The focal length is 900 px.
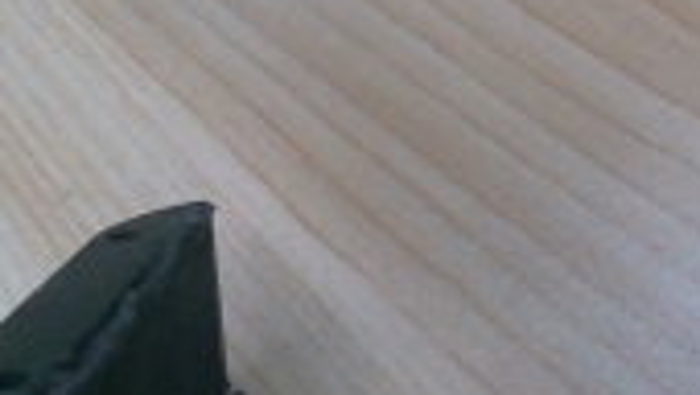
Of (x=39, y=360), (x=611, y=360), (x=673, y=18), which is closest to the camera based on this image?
(x=39, y=360)

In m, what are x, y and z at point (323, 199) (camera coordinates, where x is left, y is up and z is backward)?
(0.003, 0.000, -0.116)

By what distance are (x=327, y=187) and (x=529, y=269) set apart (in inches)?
1.11

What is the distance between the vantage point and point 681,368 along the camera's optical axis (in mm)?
99

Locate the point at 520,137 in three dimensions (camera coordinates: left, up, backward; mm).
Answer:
(-23, 8, -116)

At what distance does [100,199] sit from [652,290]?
0.231ft

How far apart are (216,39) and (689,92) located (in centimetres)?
6.7

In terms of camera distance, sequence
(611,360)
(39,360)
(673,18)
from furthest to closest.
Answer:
(673,18) → (611,360) → (39,360)

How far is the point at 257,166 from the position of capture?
119 mm

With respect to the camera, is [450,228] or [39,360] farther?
[450,228]

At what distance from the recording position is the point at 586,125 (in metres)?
0.116

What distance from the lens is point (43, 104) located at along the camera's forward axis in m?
0.129

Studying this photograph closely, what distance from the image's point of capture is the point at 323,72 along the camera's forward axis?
12.5 cm

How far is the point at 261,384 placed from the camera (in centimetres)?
10.5

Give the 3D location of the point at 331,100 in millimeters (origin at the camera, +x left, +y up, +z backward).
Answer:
(2, 13, -123)

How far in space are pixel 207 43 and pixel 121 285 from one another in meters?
0.068

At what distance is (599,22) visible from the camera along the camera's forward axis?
12.4 cm

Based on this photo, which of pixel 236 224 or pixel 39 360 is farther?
pixel 236 224

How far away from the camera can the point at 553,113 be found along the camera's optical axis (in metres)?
0.118

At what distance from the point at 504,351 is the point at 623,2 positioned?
0.183ft

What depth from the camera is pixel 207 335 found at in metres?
0.088

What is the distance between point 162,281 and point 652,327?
59mm
